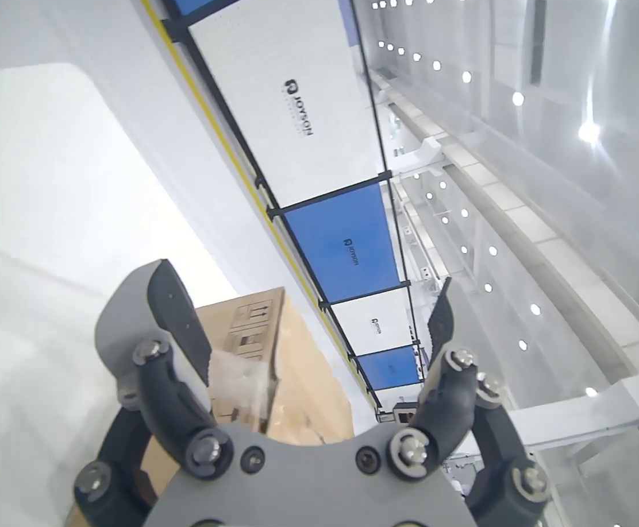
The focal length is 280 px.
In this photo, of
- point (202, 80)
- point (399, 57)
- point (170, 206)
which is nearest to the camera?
point (170, 206)

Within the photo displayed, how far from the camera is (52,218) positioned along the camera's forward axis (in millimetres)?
241

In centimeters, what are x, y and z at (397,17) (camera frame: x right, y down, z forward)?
(276.5, -880.2, 949.0)

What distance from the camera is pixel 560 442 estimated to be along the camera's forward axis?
504.9 cm

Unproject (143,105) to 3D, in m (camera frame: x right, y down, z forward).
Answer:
(-0.868, -0.781, 1.293)

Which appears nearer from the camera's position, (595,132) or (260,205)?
(260,205)

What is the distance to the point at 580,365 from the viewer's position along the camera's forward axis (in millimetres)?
5970

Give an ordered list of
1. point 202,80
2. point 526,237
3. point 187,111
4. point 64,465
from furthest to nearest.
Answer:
point 526,237 → point 202,80 → point 187,111 → point 64,465

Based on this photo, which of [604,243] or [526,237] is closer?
[604,243]

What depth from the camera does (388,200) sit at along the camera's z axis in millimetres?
2562

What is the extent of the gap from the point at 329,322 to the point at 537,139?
7.489 meters

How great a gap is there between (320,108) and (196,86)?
890 mm

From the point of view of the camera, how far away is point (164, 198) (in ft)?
1.308

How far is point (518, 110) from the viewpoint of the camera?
7181 mm

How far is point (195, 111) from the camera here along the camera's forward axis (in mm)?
1758

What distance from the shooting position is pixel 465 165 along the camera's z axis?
355.27 inches

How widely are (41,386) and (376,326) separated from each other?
374.5 centimetres

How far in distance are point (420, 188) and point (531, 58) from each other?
4.763m

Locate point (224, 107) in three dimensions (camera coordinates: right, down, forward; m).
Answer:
(-0.703, -1.166, 1.997)

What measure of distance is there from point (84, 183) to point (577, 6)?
28.602 feet

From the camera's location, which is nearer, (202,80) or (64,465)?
(64,465)

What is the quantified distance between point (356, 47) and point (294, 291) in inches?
79.32

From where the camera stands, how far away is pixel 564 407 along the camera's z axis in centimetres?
526.2
